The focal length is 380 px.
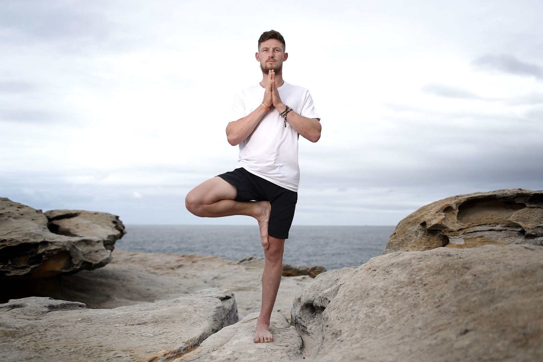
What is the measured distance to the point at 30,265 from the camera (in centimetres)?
680

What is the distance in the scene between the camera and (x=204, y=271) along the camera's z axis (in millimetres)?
11594

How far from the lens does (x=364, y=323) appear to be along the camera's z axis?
275cm

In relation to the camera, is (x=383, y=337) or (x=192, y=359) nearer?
(x=383, y=337)

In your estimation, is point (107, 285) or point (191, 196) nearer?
point (191, 196)

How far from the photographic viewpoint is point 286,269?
37.9 feet

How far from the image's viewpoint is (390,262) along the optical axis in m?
3.39

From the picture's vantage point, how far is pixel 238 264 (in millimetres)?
12898

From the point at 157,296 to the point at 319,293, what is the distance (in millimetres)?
5555

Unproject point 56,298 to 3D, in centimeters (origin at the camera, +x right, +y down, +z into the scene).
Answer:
(-426, 233, 750)

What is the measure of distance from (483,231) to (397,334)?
11.2 feet

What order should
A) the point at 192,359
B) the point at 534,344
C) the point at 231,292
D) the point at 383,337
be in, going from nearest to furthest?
the point at 534,344 → the point at 383,337 → the point at 192,359 → the point at 231,292

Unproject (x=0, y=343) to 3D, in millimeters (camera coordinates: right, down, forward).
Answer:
(-2406, 1444, 3355)

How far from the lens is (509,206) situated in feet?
16.9

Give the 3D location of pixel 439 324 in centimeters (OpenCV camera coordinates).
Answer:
(99, 85, 223)

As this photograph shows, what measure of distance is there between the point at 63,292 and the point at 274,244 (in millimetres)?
6323

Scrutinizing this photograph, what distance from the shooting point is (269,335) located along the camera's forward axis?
3.39 m

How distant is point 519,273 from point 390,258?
4.45 feet

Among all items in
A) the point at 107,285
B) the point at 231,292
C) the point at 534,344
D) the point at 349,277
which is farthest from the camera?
the point at 107,285

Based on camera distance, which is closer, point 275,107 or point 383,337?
point 383,337

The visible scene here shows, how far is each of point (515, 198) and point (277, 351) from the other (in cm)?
392

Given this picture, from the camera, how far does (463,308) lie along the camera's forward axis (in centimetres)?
223

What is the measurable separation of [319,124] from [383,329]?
73.2 inches
